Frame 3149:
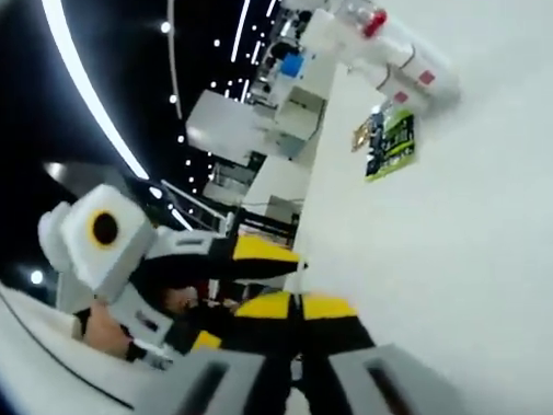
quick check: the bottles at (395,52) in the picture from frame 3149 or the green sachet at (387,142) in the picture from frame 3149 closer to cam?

the bottles

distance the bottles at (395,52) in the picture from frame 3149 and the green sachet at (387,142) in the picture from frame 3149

0.158 meters

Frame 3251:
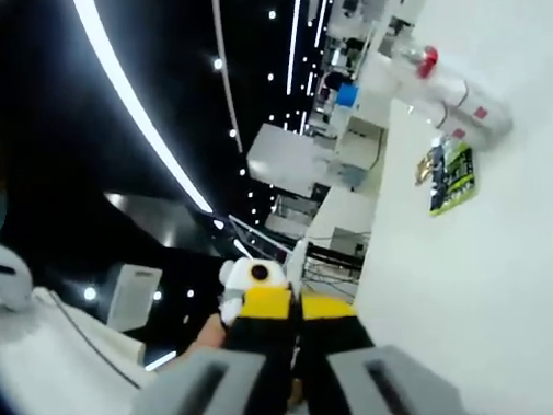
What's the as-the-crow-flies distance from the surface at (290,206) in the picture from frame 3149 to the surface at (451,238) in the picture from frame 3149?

2.065 meters

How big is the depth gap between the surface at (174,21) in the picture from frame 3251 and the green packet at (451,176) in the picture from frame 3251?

1.487 meters

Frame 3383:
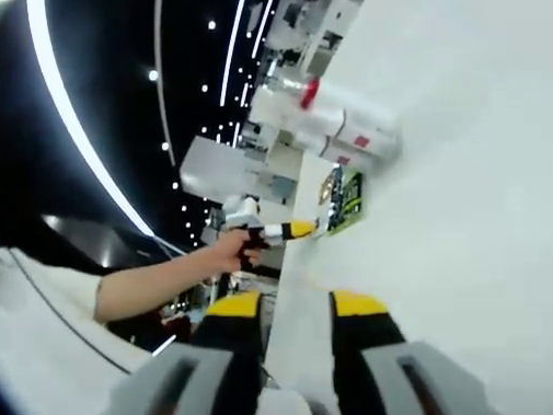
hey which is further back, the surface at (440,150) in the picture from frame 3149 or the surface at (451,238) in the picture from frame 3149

the surface at (440,150) in the picture from frame 3149

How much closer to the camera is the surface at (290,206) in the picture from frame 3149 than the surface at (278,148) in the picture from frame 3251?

2.514 meters

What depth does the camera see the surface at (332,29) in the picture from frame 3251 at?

4.289 meters

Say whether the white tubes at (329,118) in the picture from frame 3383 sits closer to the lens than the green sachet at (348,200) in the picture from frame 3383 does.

yes

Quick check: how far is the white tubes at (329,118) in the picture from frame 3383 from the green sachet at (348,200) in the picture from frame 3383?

0.147 meters

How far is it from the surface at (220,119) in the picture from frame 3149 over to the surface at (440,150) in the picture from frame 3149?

4.688 meters

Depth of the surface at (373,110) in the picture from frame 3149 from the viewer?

0.381 meters

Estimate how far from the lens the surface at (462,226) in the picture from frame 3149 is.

0.152 meters

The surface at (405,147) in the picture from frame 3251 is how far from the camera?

0.521 meters

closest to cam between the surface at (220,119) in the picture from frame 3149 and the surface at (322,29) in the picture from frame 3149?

the surface at (322,29) in the picture from frame 3149

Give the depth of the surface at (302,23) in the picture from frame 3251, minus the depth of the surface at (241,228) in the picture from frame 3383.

3.858 meters

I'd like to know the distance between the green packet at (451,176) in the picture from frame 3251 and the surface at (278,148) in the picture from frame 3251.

4.636 meters

